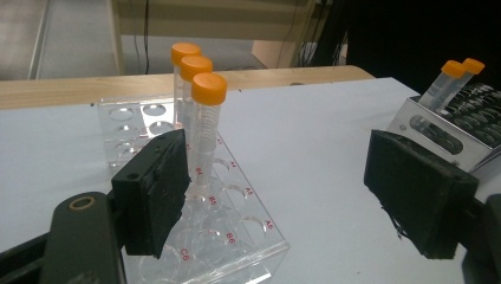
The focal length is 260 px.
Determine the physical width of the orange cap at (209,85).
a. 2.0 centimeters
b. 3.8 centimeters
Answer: a
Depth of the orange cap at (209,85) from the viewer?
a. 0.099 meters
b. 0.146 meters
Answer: b
